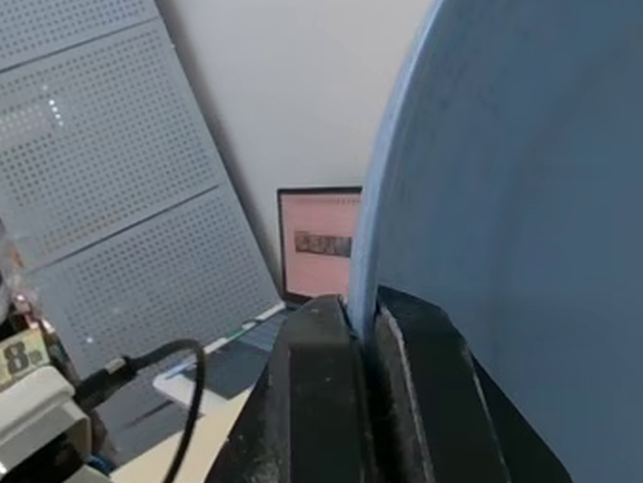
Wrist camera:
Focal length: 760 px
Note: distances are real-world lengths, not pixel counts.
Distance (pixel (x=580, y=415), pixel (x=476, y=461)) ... 6.9 cm
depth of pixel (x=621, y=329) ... 13.4 cm
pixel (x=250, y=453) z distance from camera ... 6.9 cm
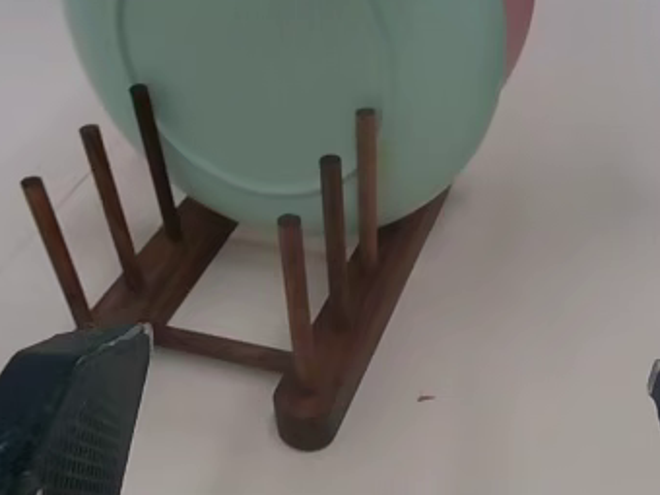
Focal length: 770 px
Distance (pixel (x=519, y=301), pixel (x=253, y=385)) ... 11.5 cm
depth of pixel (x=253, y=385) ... 29.5 cm
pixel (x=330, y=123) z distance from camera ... 28.9 cm
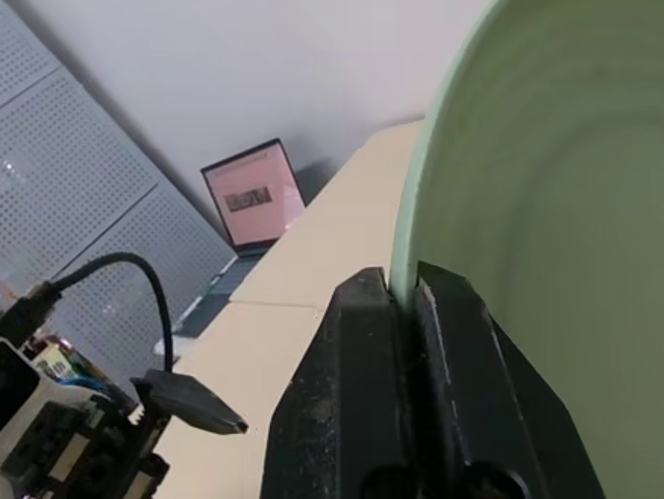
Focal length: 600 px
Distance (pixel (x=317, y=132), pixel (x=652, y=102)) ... 88.7 cm
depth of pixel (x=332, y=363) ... 7.1 cm
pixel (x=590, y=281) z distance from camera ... 13.6 cm
